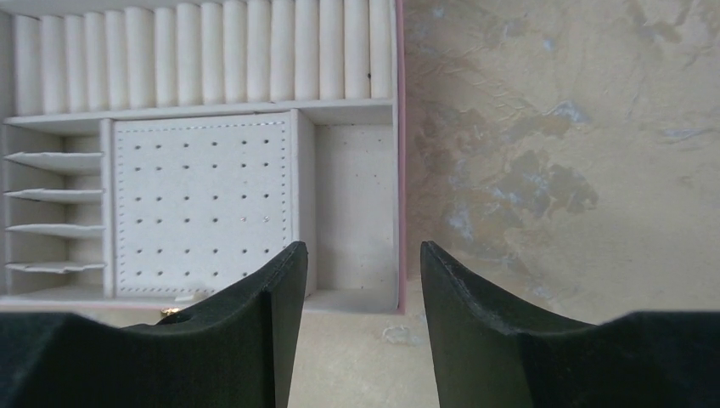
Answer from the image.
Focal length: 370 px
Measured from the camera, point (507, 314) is 8 cm away.
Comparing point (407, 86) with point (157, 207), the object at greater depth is point (407, 86).
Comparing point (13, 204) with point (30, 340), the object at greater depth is point (13, 204).
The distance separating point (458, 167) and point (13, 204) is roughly 27 cm.
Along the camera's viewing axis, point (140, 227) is 20 cm out.
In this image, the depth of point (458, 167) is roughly 25 cm.
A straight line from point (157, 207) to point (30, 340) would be 18 cm long.
